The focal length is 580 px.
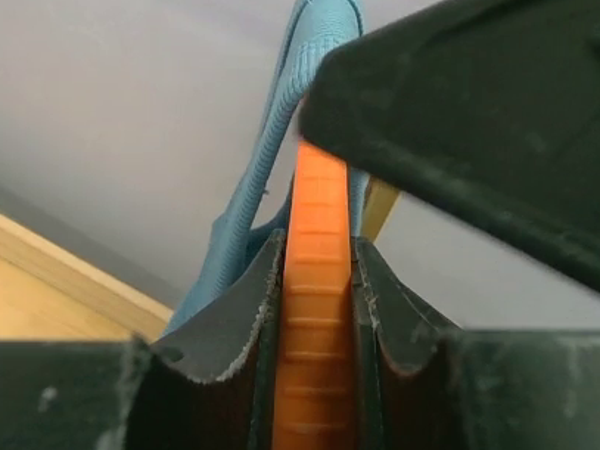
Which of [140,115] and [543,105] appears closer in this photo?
[543,105]

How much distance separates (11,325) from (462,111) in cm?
64.4

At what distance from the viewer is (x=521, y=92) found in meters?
0.06

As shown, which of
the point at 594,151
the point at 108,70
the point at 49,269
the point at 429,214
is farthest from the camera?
the point at 49,269

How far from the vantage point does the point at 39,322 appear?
2.063 ft

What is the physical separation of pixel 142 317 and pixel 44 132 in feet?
0.81

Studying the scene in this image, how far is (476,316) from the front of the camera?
55.6cm

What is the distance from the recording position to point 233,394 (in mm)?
61

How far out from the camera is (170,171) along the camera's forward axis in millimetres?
629

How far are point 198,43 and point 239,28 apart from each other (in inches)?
1.90

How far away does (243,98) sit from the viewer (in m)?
0.54

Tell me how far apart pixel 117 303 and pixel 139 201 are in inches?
4.60

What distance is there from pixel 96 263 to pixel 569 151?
766mm

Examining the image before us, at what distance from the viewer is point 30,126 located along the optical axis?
0.69 metres

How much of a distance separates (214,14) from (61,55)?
7.97 inches

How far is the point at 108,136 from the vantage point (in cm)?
64.1

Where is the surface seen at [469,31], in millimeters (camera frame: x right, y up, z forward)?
(20, 23, 67)

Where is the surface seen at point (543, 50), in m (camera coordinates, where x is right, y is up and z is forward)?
(0.028, 0.020, 0.063)

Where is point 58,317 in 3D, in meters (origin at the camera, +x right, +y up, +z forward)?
(-0.257, -0.097, 0.640)

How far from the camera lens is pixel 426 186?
0.07 meters

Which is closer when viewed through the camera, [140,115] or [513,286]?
[513,286]

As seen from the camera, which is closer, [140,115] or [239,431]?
[239,431]

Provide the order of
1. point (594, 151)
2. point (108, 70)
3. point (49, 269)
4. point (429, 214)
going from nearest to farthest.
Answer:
1. point (594, 151)
2. point (429, 214)
3. point (108, 70)
4. point (49, 269)
